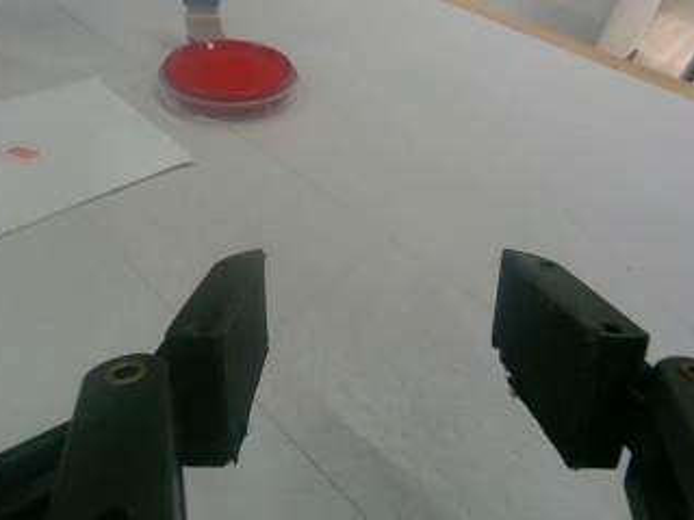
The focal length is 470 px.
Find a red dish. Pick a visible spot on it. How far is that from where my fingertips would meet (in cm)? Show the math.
Where the fingertips would meet: at (377, 286), depth ≈ 11.2 cm
Red dish: at (226, 76), depth ≈ 27.0 cm
Ahead = object depth − fingertip depth = 27.0 − 11.2 = 15.8 cm
Right of the fingertips ≈ -7.4 cm
Down from the fingertips ≈ -11.1 cm
Straight-line distance = √(ahead² + right² + down²) = √(15.8² + (-7.4)² + (-11.1)²) = 20.7 cm
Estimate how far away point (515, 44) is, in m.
0.386
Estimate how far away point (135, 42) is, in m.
0.320
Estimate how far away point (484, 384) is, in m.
0.161
